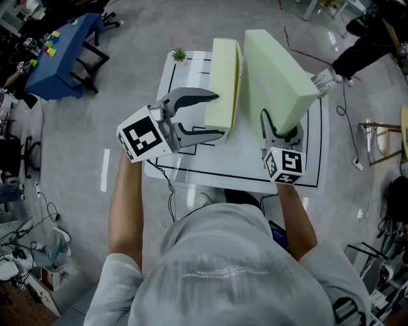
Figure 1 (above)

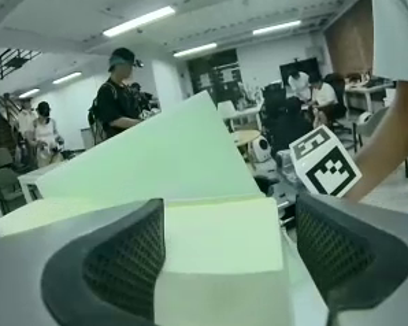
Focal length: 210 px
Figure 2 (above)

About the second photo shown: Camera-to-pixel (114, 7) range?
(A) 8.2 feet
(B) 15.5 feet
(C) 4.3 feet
A

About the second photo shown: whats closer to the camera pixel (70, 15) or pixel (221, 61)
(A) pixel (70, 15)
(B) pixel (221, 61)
A

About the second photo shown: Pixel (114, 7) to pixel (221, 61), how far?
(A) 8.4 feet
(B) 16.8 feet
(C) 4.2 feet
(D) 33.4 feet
A

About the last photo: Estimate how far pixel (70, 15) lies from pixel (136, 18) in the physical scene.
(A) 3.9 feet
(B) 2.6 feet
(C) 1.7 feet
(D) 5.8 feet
A

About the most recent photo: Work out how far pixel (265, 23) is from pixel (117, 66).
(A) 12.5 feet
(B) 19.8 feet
A

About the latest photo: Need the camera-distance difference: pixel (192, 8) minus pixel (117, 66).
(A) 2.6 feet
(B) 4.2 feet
B

